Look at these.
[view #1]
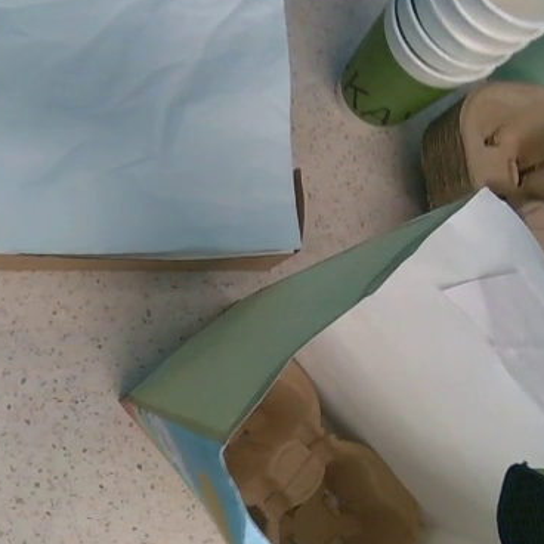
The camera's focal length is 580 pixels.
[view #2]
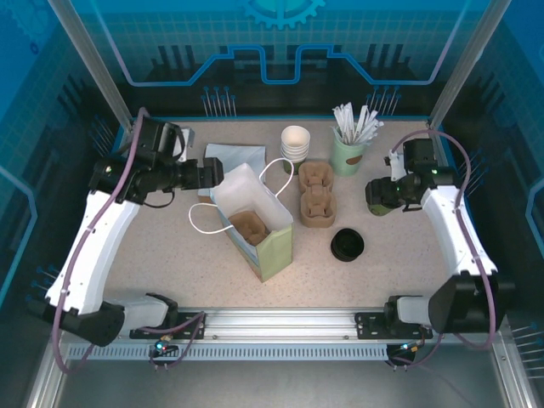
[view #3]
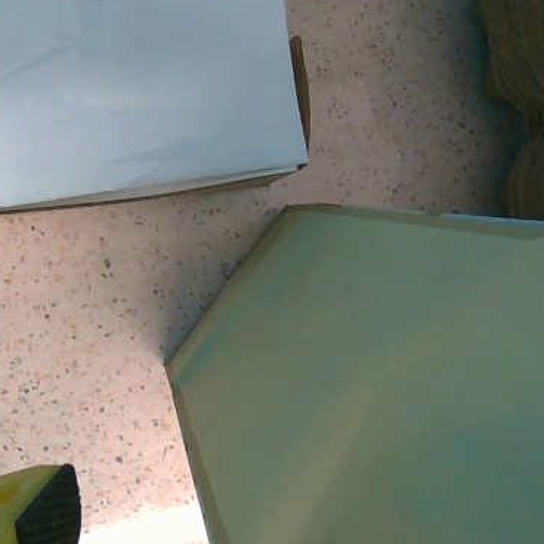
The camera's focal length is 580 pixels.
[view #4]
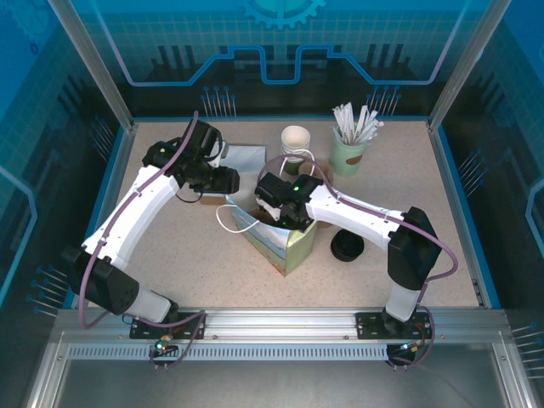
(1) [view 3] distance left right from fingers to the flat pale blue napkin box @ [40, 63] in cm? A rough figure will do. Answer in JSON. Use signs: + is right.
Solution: {"right_cm": -8}
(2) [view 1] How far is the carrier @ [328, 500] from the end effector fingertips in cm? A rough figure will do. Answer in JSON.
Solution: {"result_cm": 35}
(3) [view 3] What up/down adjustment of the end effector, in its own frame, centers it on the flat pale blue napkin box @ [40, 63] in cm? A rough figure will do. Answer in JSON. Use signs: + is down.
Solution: {"down_cm": -5}
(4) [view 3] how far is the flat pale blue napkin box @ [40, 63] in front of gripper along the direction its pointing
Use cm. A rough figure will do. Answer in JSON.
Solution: {"result_cm": 18}
